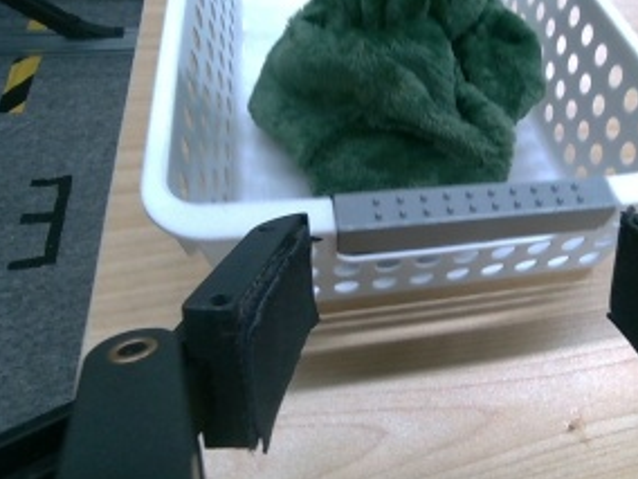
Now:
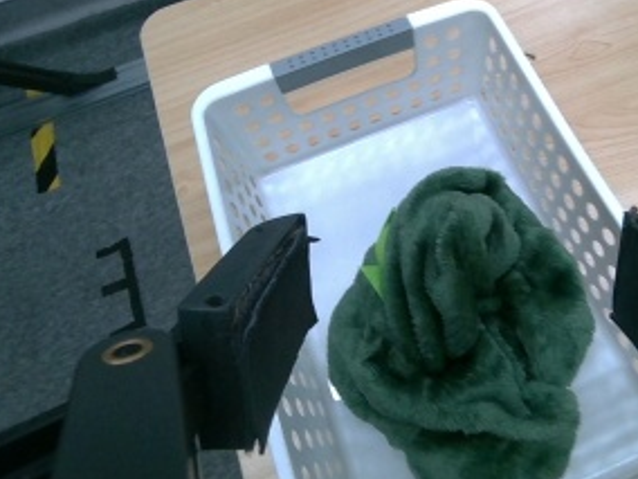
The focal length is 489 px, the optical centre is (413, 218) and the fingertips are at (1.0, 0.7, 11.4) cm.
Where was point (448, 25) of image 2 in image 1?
out of view
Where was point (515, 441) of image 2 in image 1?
[437, 133]
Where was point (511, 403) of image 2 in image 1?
[441, 88]
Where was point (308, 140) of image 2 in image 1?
out of view
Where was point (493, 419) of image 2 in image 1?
[416, 92]
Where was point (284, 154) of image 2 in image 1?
out of view
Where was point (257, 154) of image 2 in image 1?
out of view
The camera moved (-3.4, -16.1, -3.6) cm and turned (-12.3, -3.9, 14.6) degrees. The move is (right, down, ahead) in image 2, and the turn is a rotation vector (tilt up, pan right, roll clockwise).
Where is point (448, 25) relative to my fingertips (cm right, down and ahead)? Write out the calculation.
Match in image 1: out of view, so can't triangulate
Depth by eye ~ 27.4 cm
Right of the camera = (x - centre x) * depth / focal length = (448 - 413) * 27.4 / 489 = 2.0 cm
Down from the camera = (y - centre y) * depth / focal length = (25 - 218) * 27.4 / 489 = -10.8 cm
Offset = (right, down, depth) - fingertips = (2.0, -10.8, 27.4) - (1.0, 0.7, 11.4) = (1.0, -11.5, 16.0) cm
Would the fingertips close on that exact spot? no
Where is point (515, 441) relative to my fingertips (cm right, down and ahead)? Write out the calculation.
Match in image 1: (437, 133)
Lens distortion: small
With the camera's turn undone = (437, 133) rotated by (12.3, 3.9, -14.6) degrees = (435, 11)
Disparity in y = 11 - 441 = -430 px
Pixels from centre = 11 - 218 = -207 px
Depth = (focal length * move down - pixels from centre * move ahead) / disparity = (489 * (-16.1) - (-207) * (-3.6)) / (-430) = (-7872.9 - 745.2) / (-430) = -8618.1 / (-430) = 20.0 cm
Right of the camera = (x - centre x) * depth / focal length = (515 - 413) * 20.0 / 489 = 4.2 cm
Down from the camera = (y - centre y) * depth / focal length = (441 - 218) * 20.0 / 489 = 9.1 cm
Offset = (right, down, depth) - fingertips = (4.2, 9.1, 20.0) - (1.0, 0.7, 11.4) = (3.2, 8.4, 8.6) cm
Would the fingertips close on that exact spot? no
